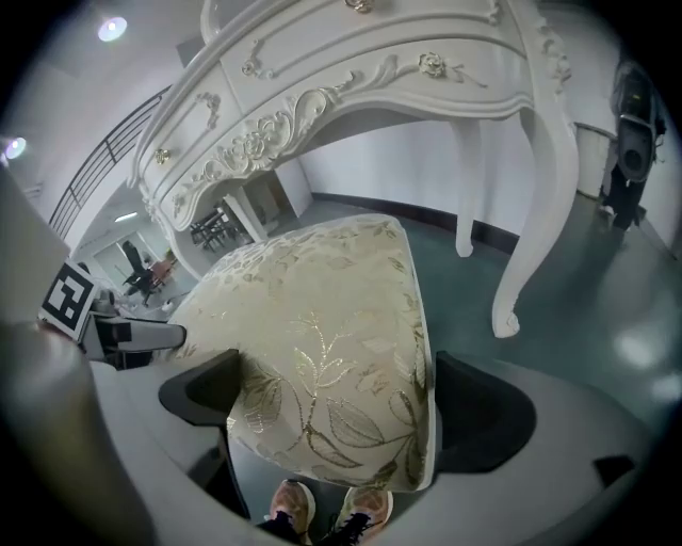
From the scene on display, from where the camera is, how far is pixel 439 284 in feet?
1.953

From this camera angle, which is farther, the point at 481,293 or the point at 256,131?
the point at 481,293

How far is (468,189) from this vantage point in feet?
1.425

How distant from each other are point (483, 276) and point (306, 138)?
753mm

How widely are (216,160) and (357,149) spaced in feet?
3.703

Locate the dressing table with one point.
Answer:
(352, 97)

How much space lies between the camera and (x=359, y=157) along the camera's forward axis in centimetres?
104.4

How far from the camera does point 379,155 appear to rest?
892mm

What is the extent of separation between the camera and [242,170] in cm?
22.0

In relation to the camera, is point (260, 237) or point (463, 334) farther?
point (260, 237)

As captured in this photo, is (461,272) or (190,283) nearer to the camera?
(461,272)

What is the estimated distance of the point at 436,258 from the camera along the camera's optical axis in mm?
695

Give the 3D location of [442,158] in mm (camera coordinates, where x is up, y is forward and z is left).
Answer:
(554, 598, -496)

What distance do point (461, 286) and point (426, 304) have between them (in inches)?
6.74

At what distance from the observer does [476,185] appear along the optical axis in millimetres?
411

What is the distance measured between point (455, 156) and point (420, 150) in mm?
193

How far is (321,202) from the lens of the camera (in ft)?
6.326

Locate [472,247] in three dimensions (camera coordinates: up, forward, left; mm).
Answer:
(118, 604, -601)
